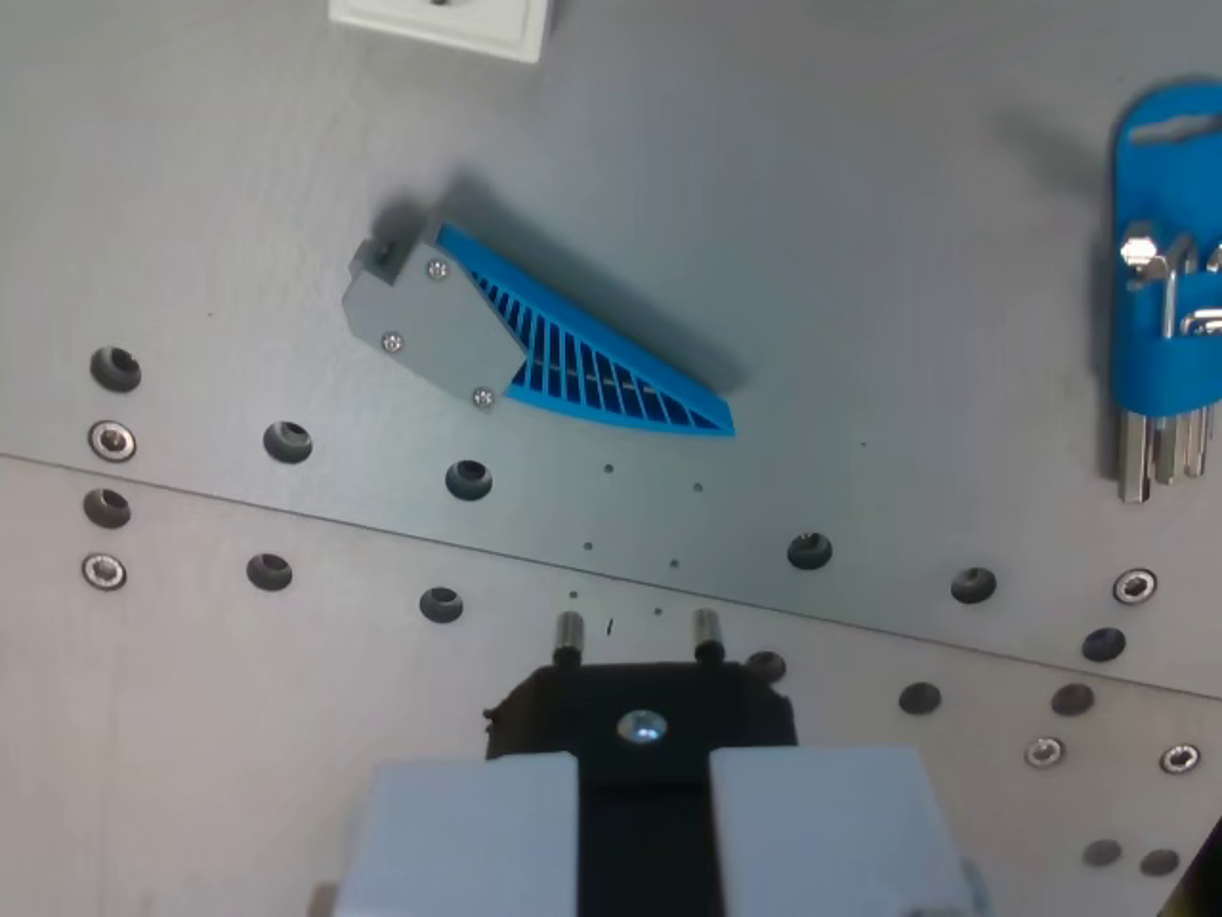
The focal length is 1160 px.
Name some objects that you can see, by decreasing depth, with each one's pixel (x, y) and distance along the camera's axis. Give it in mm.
1. blue finned gripper finger: [575, 365], 412 mm
2. blue hex key set: [1167, 153], 389 mm
3. blue finned gripper finger: [1167, 153], 389 mm

